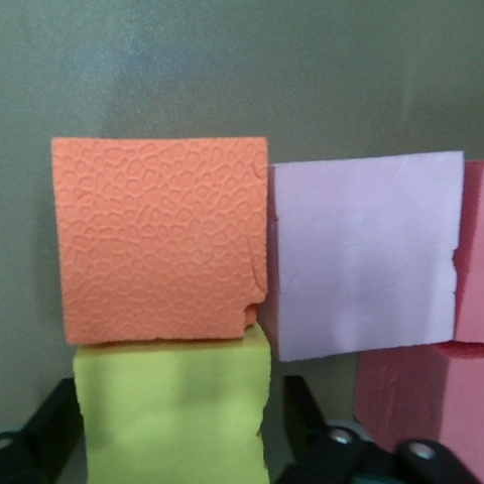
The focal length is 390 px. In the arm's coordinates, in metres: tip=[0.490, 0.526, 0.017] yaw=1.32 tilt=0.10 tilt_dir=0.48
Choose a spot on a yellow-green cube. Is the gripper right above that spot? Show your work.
Yellow-green cube: pixel (174, 413)
Where the gripper would land: (183, 385)
Error right in the picture: about -0.003 m
Error up in the picture: about 0.015 m (as if seen from straight overhead; perspective puts the point's pixel below the landing spot)
Picture right, in the arm's axes = (cos(yaw), sin(yaw)) = (cos(1.32), sin(1.32)) = (0.248, 0.969)
Picture up, in the arm's axes = (-sin(yaw), cos(yaw)) = (-0.969, 0.248)
Move = error right * picture right + error up * picture up = -0.003 * (0.248, 0.969) + 0.015 * (-0.969, 0.248) = (-0.015, 0.001) m
Goal = tip + move = (0.490, 0.526) + (-0.015, 0.001) = (0.475, 0.527) m
Length of the move = sqrt((-0.015)^2 + 0.001^2) = 0.015 m
Lined up (within 0.02 m)? 0.015 < 0.02, so yes
